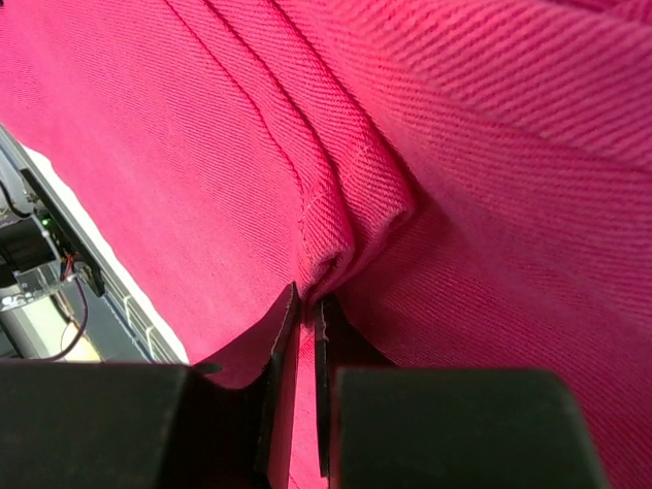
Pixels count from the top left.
pixel (313, 95) depth from viewpoint ... 108 mm
pixel (254, 300) depth value ... 188 mm
Euclidean distance pixel (642, 419) to pixel (356, 128) ... 89 mm
pixel (163, 90) → pixel (297, 111) length ... 83 mm
farther one between pixel (350, 249) and pixel (163, 90) ... pixel (163, 90)
pixel (297, 111) range from camera ... 115 mm
